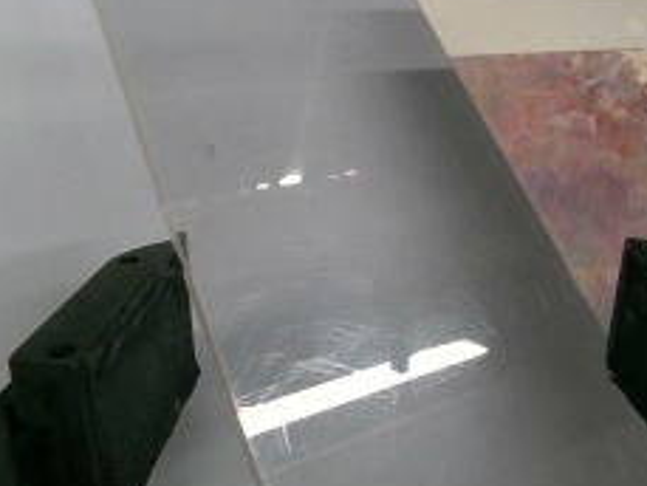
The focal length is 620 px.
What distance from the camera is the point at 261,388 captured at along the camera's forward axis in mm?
120

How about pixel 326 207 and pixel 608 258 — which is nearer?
pixel 608 258

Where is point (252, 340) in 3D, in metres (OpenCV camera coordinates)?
(-0.014, 0.020, 0.125)

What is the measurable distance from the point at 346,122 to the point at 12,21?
0.07m

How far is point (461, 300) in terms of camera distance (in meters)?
0.14

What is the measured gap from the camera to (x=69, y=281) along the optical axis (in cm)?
11.7

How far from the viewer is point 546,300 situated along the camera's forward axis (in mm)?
153

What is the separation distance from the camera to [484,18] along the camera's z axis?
0.14m

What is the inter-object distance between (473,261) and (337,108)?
50mm

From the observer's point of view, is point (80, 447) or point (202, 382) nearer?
point (80, 447)

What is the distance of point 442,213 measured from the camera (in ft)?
0.51

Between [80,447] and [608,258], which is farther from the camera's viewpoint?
[608,258]

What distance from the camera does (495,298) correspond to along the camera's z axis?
148 millimetres

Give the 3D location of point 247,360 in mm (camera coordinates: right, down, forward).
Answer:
(-15, 23, 121)

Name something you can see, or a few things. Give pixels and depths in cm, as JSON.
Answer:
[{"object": "sheet", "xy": [357, 292], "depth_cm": 13.7}]

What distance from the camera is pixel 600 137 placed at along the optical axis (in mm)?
134

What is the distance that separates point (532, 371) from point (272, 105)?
0.288 ft

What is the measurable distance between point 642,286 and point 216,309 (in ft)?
0.26
